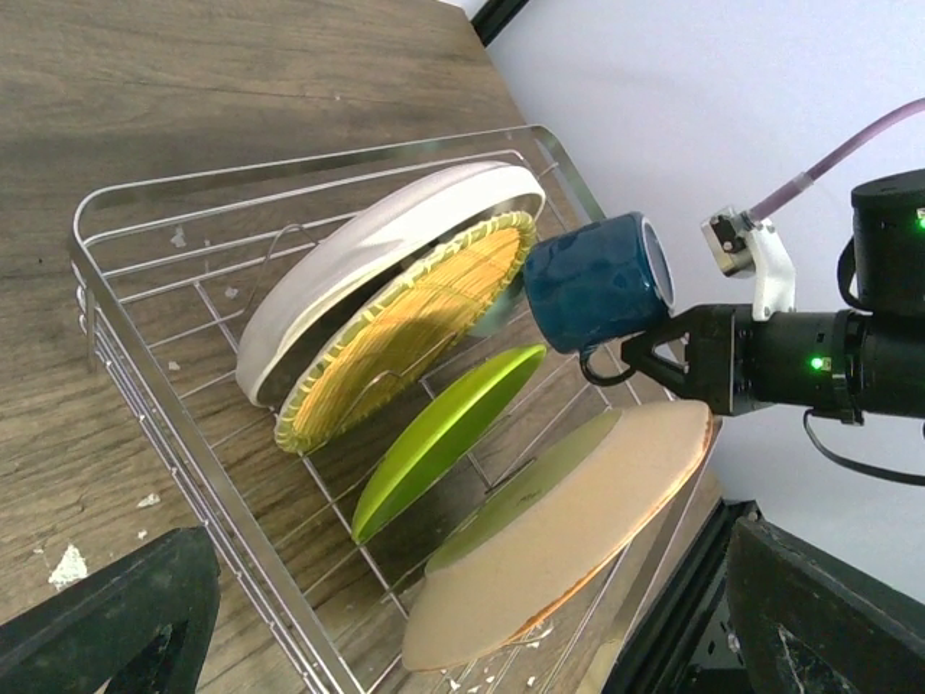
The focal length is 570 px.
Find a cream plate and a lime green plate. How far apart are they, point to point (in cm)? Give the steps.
Cream plate: pixel (460, 195), depth ≈ 22.3 cm
Lime green plate: pixel (457, 418), depth ≈ 25.4 cm
Difference across the image ≈ 9.1 cm
Depth difference = 25.4 - 22.3 = 3.1 cm
Distance = √(difference across the image² + depth difference²) = √(9.1² + 3.1²) = 9.6 cm
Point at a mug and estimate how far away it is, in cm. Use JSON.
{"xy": [599, 285], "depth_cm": 37.6}
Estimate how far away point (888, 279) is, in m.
0.272
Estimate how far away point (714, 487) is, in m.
0.702
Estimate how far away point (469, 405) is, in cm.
25.5
